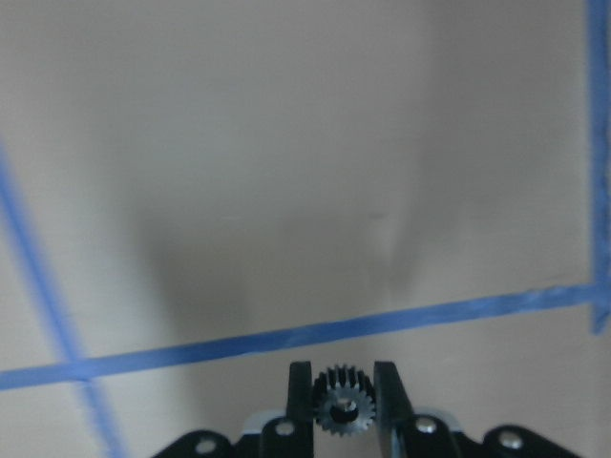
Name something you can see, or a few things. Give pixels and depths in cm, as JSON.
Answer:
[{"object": "small black gear", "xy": [346, 405], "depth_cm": 15.1}]

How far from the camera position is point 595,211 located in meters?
0.201

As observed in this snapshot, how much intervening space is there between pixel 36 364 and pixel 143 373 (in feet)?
0.176

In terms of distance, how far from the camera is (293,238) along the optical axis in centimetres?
20.4

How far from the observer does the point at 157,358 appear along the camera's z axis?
0.221m

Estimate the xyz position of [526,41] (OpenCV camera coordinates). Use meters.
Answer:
(0.089, -0.076, 0.180)

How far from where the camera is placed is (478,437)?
0.237 metres

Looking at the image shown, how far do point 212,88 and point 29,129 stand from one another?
0.081 metres

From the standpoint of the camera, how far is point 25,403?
22.8 centimetres

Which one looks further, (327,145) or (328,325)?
(328,325)

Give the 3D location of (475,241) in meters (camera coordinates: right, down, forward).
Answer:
(0.077, 0.006, 0.205)

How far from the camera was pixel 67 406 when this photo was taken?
0.229m

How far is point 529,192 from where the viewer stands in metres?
0.198

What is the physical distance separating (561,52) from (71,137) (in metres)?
0.210

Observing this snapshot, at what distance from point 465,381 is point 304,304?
0.307 feet

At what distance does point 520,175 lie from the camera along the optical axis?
19.6 centimetres

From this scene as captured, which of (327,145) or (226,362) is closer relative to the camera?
(327,145)

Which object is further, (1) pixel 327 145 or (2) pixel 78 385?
(2) pixel 78 385
